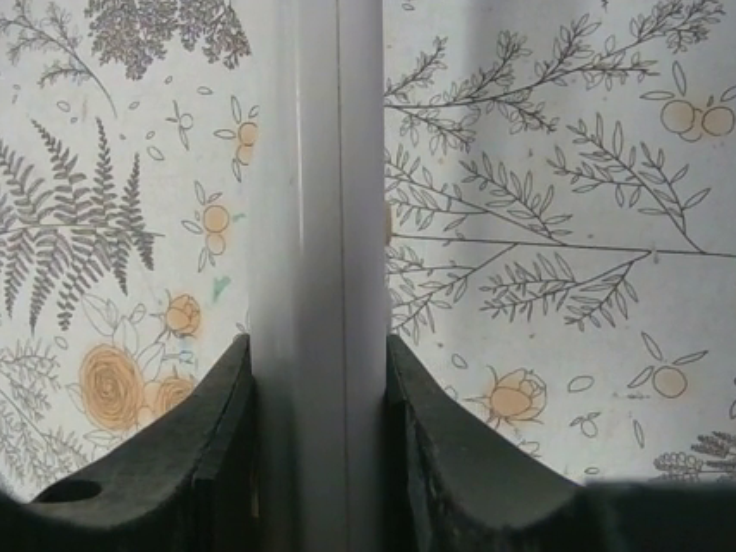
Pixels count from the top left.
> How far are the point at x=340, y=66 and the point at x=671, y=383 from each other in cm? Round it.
about 17 cm
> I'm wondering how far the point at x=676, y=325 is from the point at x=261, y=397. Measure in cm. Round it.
about 15 cm
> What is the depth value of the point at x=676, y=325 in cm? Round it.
about 22 cm
